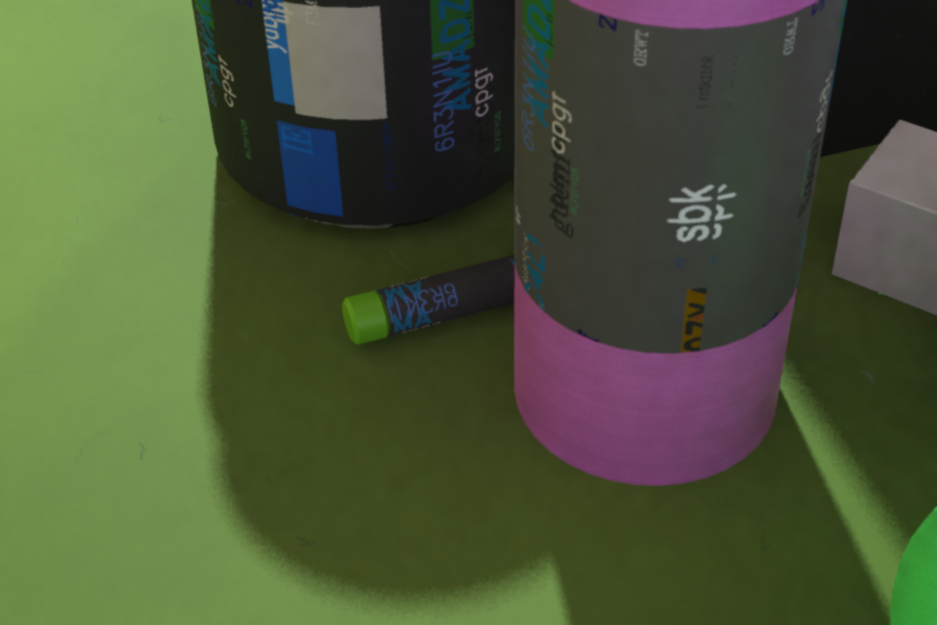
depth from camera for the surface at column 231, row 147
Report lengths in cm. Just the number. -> 39.4
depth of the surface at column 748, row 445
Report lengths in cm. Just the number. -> 33.5
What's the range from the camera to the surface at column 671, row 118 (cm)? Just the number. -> 26.6
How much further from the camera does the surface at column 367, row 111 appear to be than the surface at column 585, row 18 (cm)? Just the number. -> 10.4
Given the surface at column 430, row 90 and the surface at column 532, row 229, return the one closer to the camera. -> surface at column 532, row 229
